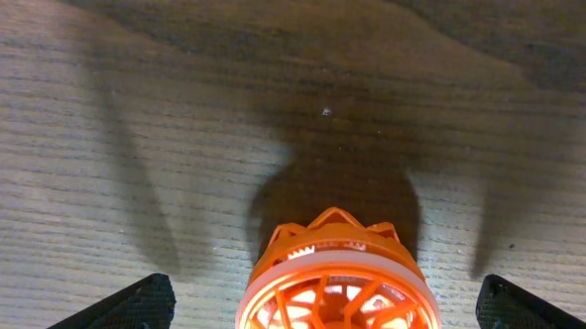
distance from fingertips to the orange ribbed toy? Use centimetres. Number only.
2.2
